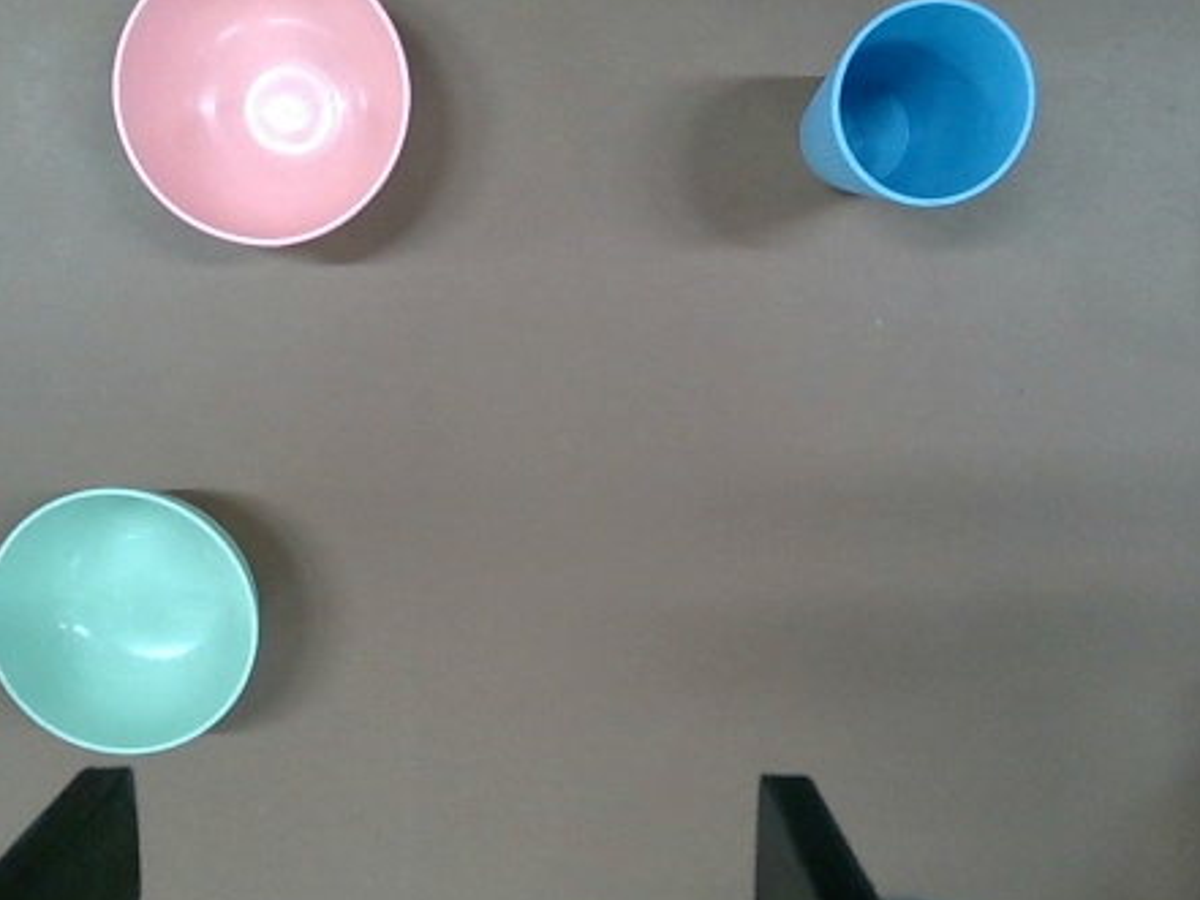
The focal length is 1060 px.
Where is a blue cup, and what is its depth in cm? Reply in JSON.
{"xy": [921, 118], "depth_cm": 50.8}
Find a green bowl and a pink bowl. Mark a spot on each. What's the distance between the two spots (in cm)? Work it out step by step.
Green bowl: pixel (118, 599), depth ~ 56.1 cm
Pink bowl: pixel (262, 82), depth ~ 51.4 cm
Gap in the image plane ~ 27.6 cm
Depth gap = 56.1 - 51.4 = 4.7 cm
Distance = sqrt(gap in the image plane**2 + depth gap**2) = sqrt(27.6**2 + 4.7**2) = 28.0 cm
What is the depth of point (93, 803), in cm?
13.6
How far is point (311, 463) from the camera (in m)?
0.553
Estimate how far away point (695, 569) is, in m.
0.559
